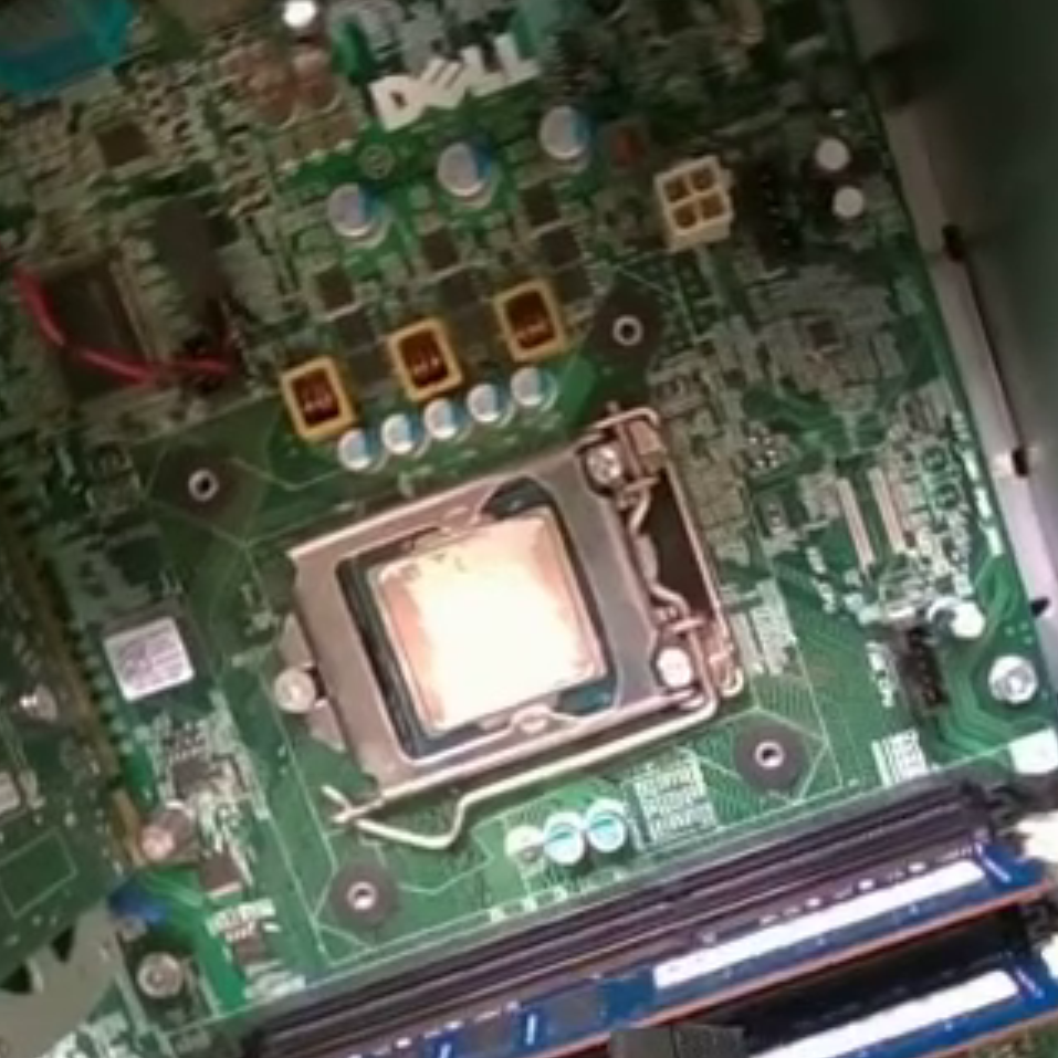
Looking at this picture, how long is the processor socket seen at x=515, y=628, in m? 0.072 meters
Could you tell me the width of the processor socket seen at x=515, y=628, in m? 0.051 meters
